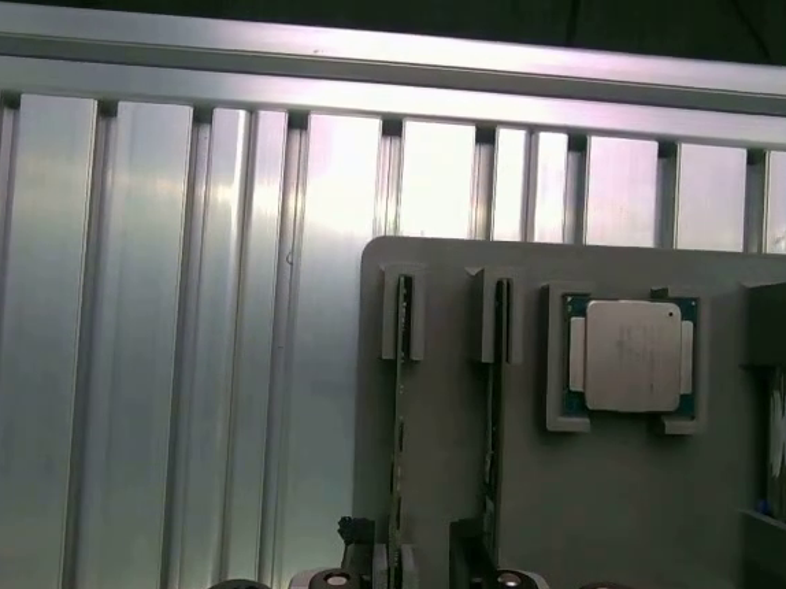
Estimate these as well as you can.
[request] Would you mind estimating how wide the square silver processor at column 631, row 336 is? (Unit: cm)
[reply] 3.8
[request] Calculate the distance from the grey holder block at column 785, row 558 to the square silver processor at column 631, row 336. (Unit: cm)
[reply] 10.0
